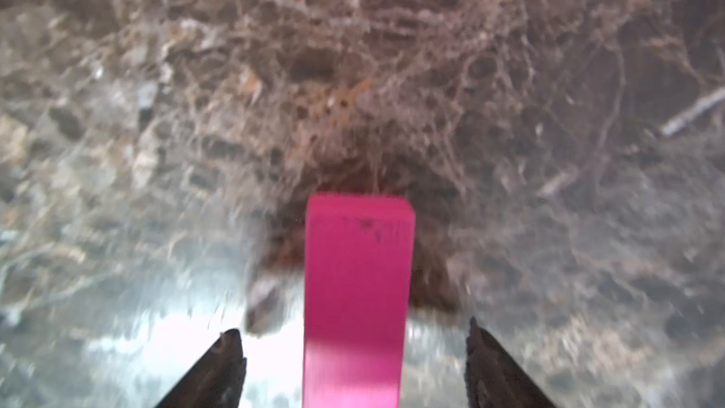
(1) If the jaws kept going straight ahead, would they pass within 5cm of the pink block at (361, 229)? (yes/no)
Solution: Yes.
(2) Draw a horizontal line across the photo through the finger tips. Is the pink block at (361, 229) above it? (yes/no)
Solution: Yes.
